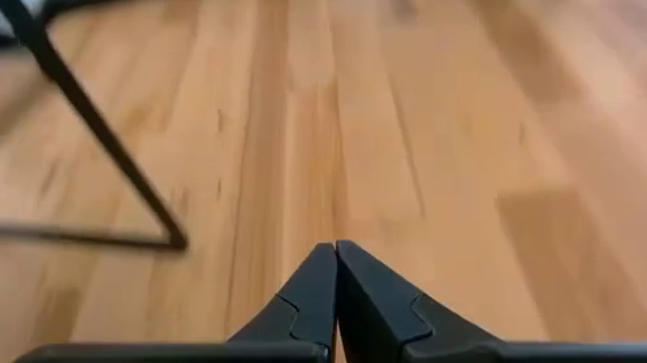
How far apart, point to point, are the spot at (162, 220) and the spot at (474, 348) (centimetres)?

23.7 centimeters.

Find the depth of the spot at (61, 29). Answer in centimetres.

56.5 centimeters.

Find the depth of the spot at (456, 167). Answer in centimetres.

28.4 centimeters.

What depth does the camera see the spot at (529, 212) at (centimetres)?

25.2 centimeters.

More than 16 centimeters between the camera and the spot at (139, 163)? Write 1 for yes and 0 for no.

1

